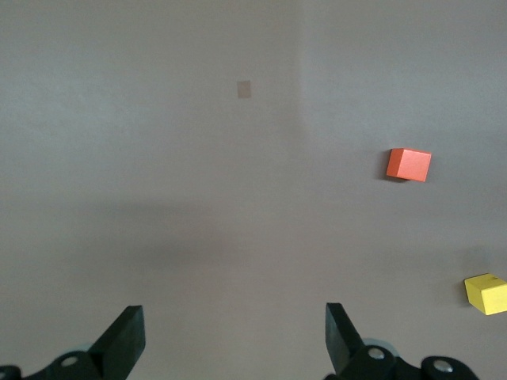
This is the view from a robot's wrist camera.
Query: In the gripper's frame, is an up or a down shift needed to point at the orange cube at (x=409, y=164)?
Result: It's up.
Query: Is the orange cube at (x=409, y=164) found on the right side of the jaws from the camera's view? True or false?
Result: true
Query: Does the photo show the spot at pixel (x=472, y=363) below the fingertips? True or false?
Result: True.
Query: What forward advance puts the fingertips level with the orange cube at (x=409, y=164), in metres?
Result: It's 0.348 m.
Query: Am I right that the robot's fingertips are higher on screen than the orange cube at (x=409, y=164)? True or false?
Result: False.
